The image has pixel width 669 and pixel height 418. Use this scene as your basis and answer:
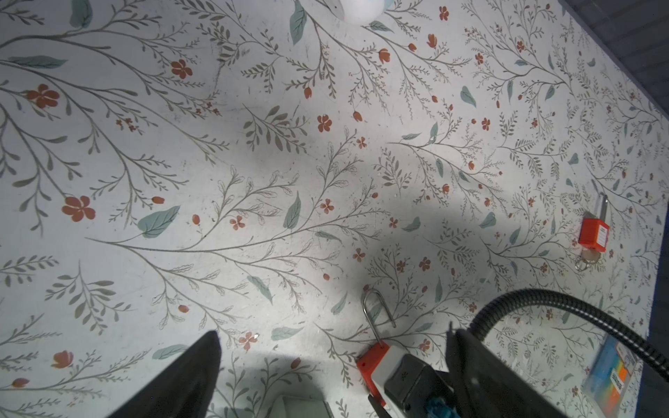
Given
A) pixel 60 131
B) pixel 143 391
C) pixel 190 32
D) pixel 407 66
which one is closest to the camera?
pixel 143 391

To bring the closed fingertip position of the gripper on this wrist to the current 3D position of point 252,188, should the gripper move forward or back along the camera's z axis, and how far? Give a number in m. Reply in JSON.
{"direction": "forward", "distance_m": 0.123}

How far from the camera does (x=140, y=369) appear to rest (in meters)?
0.189

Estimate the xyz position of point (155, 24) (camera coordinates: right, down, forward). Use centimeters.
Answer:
(-14.3, -13.8, 18.7)

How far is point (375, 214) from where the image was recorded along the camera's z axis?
10.39 inches

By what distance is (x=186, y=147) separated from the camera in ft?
0.646

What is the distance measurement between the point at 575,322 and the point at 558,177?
24.4cm

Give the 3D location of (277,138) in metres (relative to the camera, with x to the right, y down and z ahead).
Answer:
(-0.055, -0.064, 0.224)

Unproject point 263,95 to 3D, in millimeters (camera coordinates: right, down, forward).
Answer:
(-66, -99, 218)

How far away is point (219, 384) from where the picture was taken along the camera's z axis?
0.691 ft

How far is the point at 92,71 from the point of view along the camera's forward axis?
17.4 centimetres

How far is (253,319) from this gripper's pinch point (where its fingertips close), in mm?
154

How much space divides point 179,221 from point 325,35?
216 millimetres

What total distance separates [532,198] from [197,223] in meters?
0.456

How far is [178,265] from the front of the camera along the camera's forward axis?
0.197 metres

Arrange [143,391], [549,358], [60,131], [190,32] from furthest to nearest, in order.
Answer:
[549,358], [190,32], [60,131], [143,391]

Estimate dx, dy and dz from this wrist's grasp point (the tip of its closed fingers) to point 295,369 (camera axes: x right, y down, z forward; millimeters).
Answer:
(-38, 99, 142)

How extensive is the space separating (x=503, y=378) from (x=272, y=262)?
19.2 cm

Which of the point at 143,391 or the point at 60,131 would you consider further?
the point at 60,131

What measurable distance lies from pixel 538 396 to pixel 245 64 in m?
0.262

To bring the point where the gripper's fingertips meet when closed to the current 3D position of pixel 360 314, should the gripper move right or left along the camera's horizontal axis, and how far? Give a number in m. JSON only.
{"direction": "right", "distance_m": 0.030}

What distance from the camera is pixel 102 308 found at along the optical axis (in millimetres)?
180

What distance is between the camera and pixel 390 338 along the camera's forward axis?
10.87 inches

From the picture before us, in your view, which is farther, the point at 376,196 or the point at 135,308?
the point at 376,196

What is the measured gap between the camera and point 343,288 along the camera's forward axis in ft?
0.828

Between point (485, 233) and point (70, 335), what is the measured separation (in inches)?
17.28
